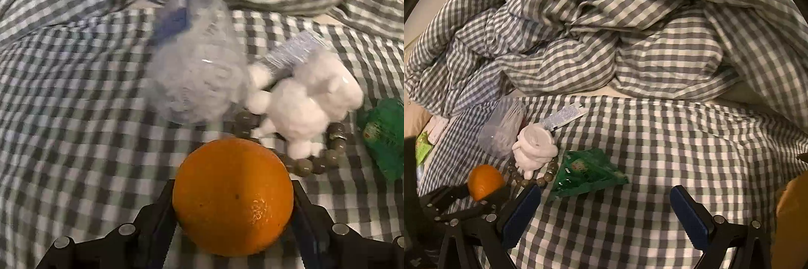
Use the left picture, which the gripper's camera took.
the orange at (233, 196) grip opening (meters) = 0.051
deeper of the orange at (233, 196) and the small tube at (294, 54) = small tube
